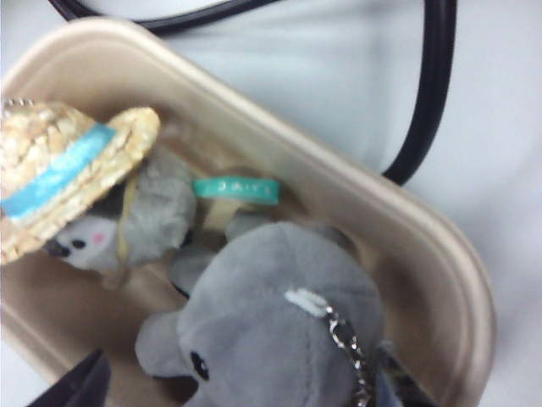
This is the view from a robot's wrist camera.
(1) Compute the left/right, up/down and forward/back components of the move to the light-grey fluffy octopus, in the hand frame.
Solution: right 0.8 centimetres, then up 0.8 centimetres, then forward 0.2 centimetres
(2) How far ahead of the fingertips is the straw-hatted plush, measured along the gripper's pointing direction?
Solution: around 3.4 centimetres
(3) In the wrist camera image, what side-to-side and up-down translation aligns the tool tip with the straw-hatted plush?
Solution: left 5.1 centimetres, then up 2.7 centimetres
(4) How far forward must the end effector still travel before its fingertips draw even with the off-white paper lunch box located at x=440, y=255?
Solution: around 2.2 centimetres
(5) For alignment with the off-white paper lunch box, is a left correction of the hand required? (Y/N)
Solution: N
